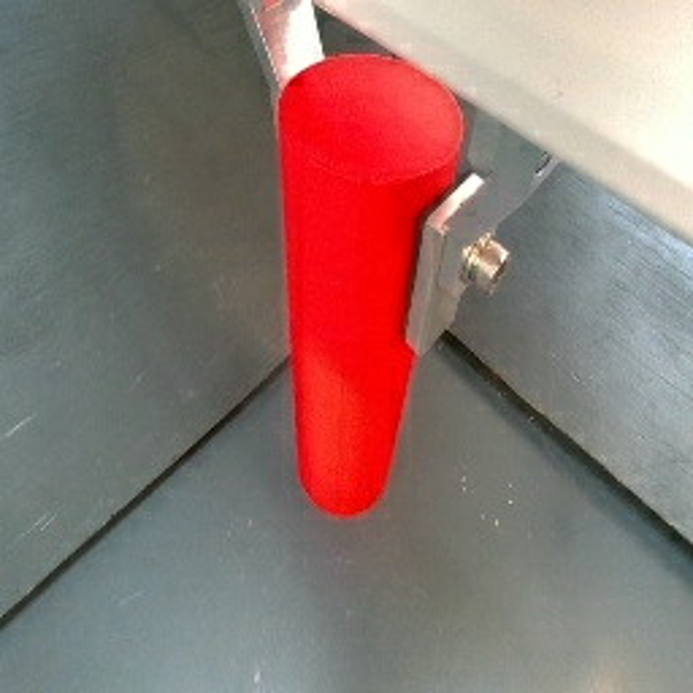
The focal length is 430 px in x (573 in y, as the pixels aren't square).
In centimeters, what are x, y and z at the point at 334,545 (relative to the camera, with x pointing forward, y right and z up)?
(21.0, -0.2, -7.3)

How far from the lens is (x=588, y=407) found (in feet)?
0.735

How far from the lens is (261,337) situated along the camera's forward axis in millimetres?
246

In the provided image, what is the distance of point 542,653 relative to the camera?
187 mm

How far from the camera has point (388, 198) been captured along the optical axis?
108 mm

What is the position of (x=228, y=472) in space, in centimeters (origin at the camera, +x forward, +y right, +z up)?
(22.8, -5.9, -5.0)

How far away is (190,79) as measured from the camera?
223 mm

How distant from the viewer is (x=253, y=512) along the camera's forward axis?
0.217 m

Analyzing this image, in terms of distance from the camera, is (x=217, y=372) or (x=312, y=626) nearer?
(x=312, y=626)

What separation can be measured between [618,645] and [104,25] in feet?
1.059

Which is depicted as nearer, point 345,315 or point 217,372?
point 345,315

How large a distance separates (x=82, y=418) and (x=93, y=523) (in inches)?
1.52

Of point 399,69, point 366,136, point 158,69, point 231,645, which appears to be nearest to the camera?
point 366,136

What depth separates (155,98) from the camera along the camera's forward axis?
8.41 inches

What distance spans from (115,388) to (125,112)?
102mm

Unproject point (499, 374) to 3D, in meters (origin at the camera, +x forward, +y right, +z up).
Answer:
(0.247, 0.094, -0.011)

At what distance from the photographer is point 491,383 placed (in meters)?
0.259

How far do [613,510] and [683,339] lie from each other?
7.3 centimetres

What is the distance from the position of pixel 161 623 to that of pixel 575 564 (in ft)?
0.651

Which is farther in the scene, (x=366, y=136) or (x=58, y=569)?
(x=58, y=569)

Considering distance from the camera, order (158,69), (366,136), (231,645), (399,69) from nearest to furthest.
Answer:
(366,136) < (399,69) < (231,645) < (158,69)

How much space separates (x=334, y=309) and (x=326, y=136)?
0.135 feet

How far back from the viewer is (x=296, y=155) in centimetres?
10.9
